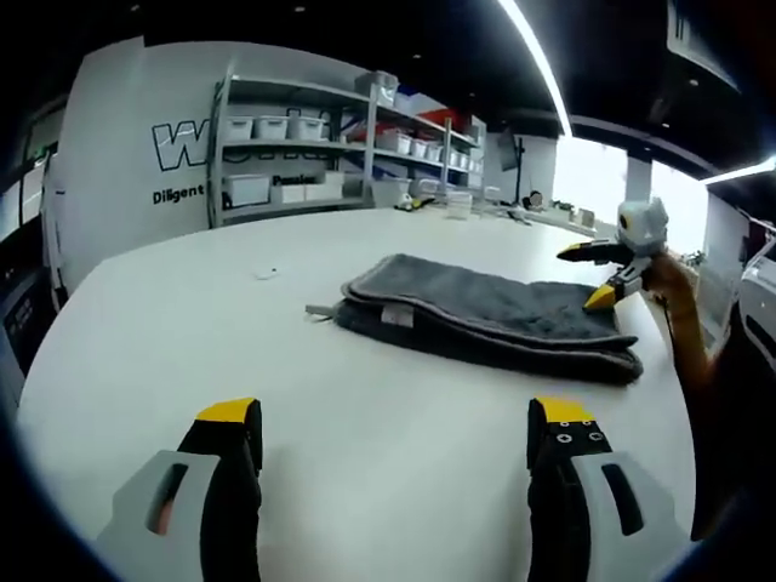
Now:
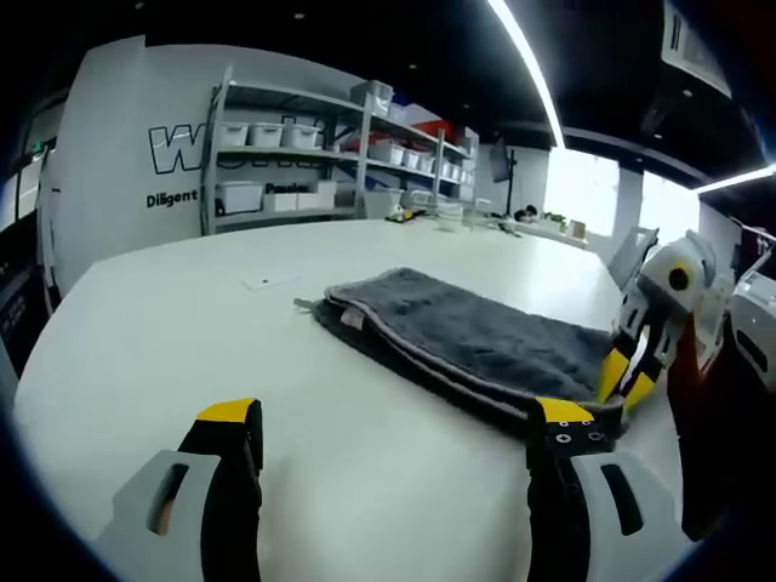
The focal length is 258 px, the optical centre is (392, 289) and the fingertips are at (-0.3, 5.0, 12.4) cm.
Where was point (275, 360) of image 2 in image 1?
[282, 352]
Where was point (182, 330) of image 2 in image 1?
[188, 323]
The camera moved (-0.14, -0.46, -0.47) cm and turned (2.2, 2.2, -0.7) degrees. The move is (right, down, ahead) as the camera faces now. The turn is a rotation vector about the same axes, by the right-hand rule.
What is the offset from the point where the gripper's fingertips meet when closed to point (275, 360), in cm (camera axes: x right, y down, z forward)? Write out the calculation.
In image 1: (282, 352)
Lens distortion: small
Corrected for the turn = (282, 352) rotated by (-2.2, -2.2, 0.7) degrees = (268, 362)
Shift in x = 268 - 275 = -7 px, too small to triangulate
Estimated depth ≈ 21.3 cm
Right of the camera ≈ -10.8 cm
Down from the camera ≈ 6.5 cm
From the fingertips = (right, down, depth) - fingertips = (-10.8, 6.5, 21.3) - (-0.3, 5.0, 12.4) = (-10.5, 1.5, 8.9) cm
Between the fingers? no
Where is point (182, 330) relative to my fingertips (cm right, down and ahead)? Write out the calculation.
In image 1: (188, 323)
Lens distortion: too large to triangulate
Estimated depth ≈ 22.4 cm
Right of the camera ≈ -24.7 cm
Down from the camera ≈ 4.8 cm
From the fingertips = (right, down, depth) - fingertips = (-24.7, 4.8, 22.4) - (-0.3, 5.0, 12.4) = (-24.4, -0.2, 10.0) cm
Between the fingers? no
